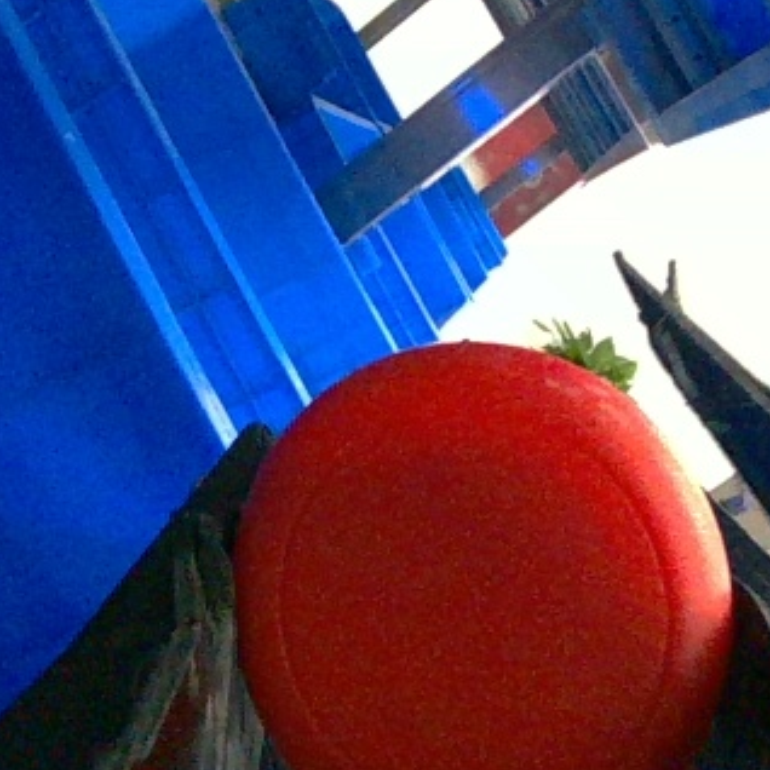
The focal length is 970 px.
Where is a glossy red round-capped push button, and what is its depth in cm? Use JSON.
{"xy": [480, 584], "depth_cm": 7.2}
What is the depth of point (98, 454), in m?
0.41
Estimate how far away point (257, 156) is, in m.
0.87
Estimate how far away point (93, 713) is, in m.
0.06
